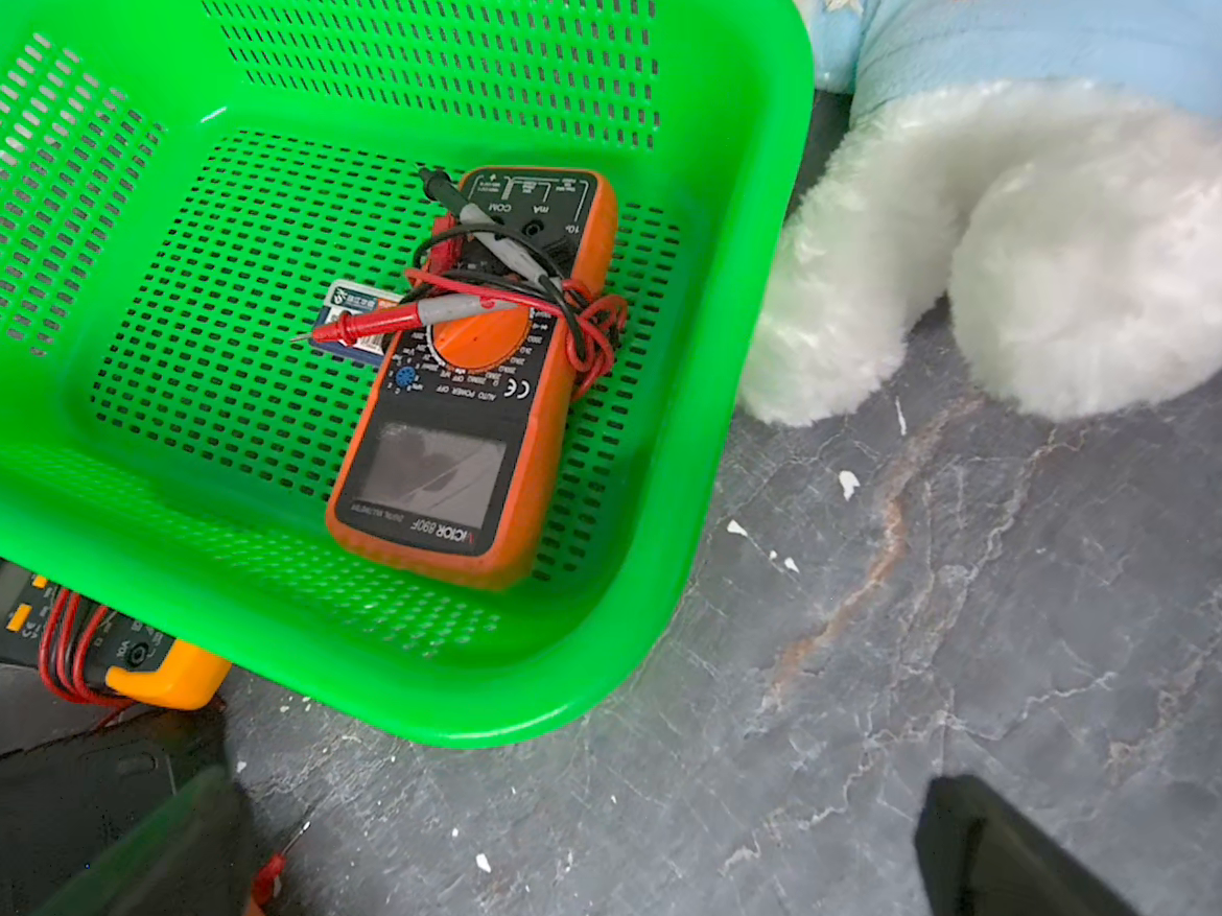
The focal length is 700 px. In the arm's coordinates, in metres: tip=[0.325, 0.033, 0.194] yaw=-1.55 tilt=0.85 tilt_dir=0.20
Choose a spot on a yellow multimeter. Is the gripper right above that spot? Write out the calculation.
Yellow multimeter: pixel (67, 633)
Going straight down, the gripper lands at: (698, 731)
Gap right in the picture ~ -0.231 m
Gap up in the picture ~ 0.031 m
Picture right, in the arm's axes = (cos(yaw), sin(yaw)) = (cos(-1.55), sin(-1.55)) = (0.021, -1.000)
Picture up, in the arm's axes = (-sin(yaw), cos(yaw)) = (1.000, 0.021)
Move = gap right * picture right + gap up * picture up = -0.231 * (0.021, -1.000) + 0.031 * (1.000, 0.021) = (0.026, 0.232) m
Goal = tip + move = (0.325, 0.033) + (0.026, 0.232) = (0.351, 0.265) m
Distance to move = sqrt(0.026**2 + 0.232**2) = 0.233 m
Lined up (within 0.02 m)? 0.233 >= 0.02, so no
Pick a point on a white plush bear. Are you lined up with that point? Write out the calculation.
White plush bear: pixel (1043, 230)
Going straight down, the gripper lands at: (698, 731)
Gap right in the picture ~ 0.095 m
Gap up in the picture ~ 0.110 m
Picture right, in the arm's axes = (cos(yaw), sin(yaw)) = (cos(-1.55), sin(-1.55)) = (0.021, -1.000)
Picture up, in the arm's axes = (-sin(yaw), cos(yaw)) = (1.000, 0.021)
Move = gap right * picture right + gap up * picture up = 0.095 * (0.021, -1.000) + 0.110 * (1.000, 0.021) = (0.112, -0.093) m
Goal = tip + move = (0.325, 0.033) + (0.112, -0.093) = (0.437, -0.060) m
Distance to move = sqrt(0.112**2 + (-0.093)**2) = 0.146 m
Lined up (within 0.02 m)? 0.146 >= 0.02, so no
